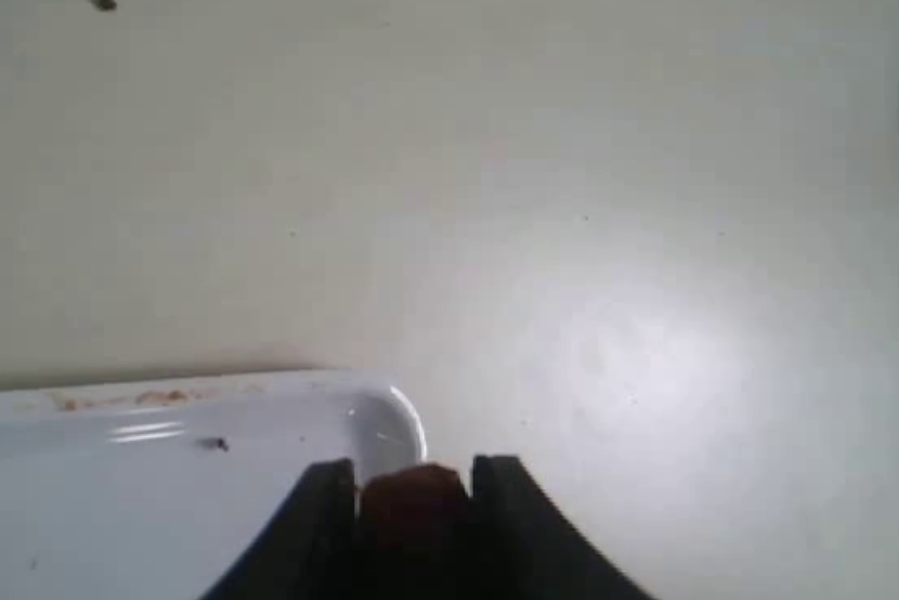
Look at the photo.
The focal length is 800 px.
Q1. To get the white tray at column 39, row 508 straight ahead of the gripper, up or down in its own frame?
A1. Down

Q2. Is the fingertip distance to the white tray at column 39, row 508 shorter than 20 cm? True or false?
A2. True

